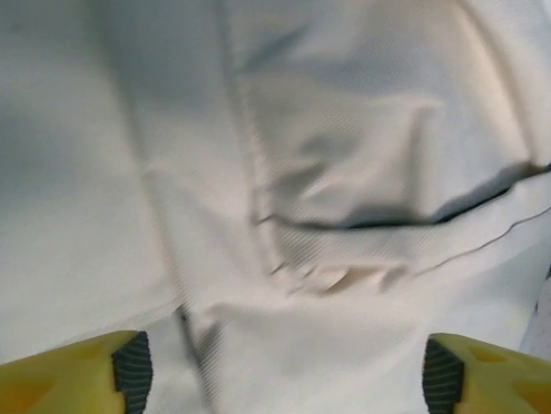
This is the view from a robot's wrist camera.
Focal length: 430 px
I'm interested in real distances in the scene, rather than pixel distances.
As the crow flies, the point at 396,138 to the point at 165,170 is 7 cm.
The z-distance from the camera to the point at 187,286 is 15 cm.
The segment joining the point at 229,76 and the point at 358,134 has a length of 4 cm.
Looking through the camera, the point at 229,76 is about 12 cm away.
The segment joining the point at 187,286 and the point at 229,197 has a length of 3 cm.
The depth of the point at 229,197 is 13 cm.
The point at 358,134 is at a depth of 13 cm.
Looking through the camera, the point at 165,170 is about 13 cm away.
